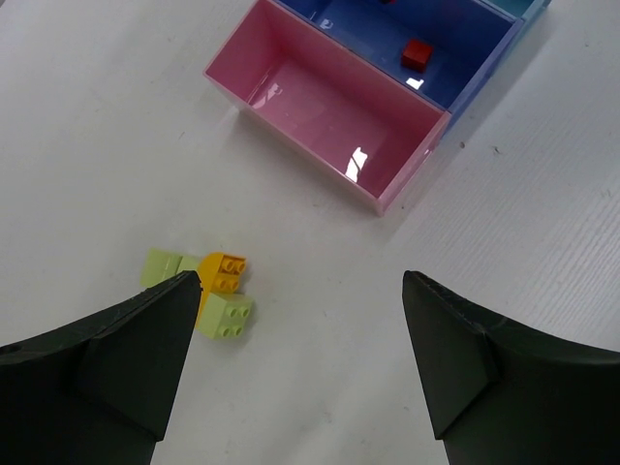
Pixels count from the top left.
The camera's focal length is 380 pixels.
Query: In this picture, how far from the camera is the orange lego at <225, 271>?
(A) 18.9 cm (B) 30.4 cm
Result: B
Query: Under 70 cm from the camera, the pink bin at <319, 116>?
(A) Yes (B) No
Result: A
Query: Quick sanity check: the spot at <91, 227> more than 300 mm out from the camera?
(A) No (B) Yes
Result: B
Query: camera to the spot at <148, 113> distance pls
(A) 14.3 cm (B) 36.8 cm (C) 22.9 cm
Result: B
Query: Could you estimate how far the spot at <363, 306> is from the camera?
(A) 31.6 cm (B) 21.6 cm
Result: A
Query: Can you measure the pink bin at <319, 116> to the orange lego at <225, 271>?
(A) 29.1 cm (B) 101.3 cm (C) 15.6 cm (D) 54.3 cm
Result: C
